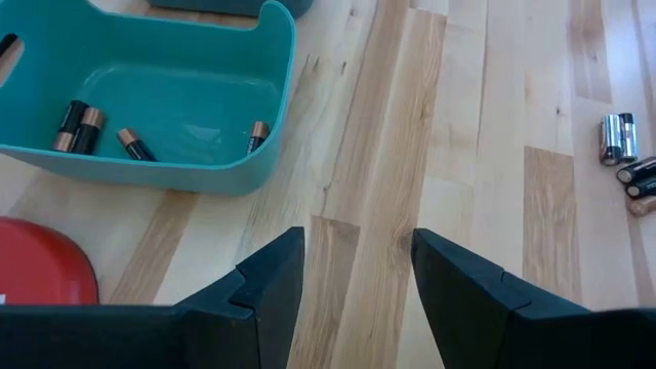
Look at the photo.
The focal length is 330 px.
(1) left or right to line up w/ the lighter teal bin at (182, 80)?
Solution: Left.
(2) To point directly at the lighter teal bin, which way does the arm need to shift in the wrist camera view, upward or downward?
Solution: Up.
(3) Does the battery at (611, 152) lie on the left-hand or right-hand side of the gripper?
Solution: Right.
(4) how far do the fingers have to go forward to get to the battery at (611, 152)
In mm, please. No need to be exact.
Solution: 190 millimetres.
